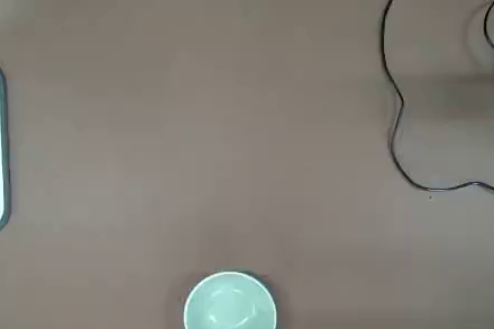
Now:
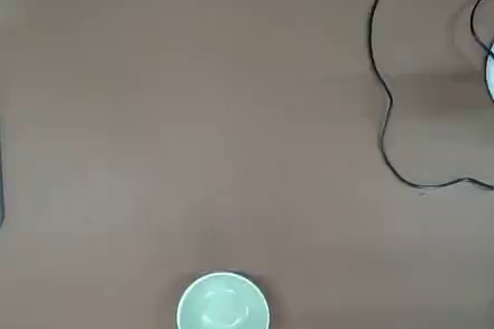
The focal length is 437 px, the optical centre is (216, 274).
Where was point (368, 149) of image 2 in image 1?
[378, 151]
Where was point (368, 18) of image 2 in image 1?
[381, 18]
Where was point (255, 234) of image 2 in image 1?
[263, 233]
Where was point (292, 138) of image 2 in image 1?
[302, 138]
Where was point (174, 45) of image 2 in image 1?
[186, 42]
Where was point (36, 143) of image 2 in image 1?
[45, 138]
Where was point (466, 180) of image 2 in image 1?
[475, 183]
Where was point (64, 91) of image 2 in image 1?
[74, 87]
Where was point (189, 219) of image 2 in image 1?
[197, 218]
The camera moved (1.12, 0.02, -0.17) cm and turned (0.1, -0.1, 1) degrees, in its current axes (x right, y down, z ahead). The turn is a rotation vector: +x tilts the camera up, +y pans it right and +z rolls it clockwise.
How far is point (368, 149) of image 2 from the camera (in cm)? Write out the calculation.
Same point in image 1: (378, 151)
Lens distortion: small
With the camera's turn undone = (378, 151) rotated by (-0.1, 0.1, -1) degrees = (377, 149)
Shift in x = 377 − 368 = 9 px, too small to triangulate
Depth ≈ 59.0 cm
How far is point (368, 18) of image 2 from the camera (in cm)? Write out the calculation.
Same point in image 1: (381, 18)
Lens distortion: small
With the camera's turn undone = (381, 18) rotated by (-0.1, 0.1, -1) degrees = (377, 16)
Shift in x = 377 − 368 = 9 px, too small to triangulate
Depth ≈ 57.2 cm
